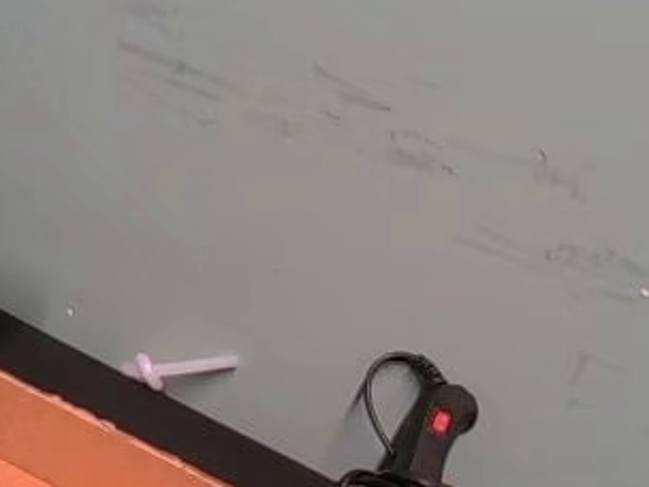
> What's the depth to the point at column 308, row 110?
39.8 centimetres
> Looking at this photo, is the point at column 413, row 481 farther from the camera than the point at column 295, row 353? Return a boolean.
False
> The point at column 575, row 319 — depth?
37.8 centimetres
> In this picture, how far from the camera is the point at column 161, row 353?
45.0 centimetres
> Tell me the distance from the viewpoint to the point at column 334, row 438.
42.9 centimetres
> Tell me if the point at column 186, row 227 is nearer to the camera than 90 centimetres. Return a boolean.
True
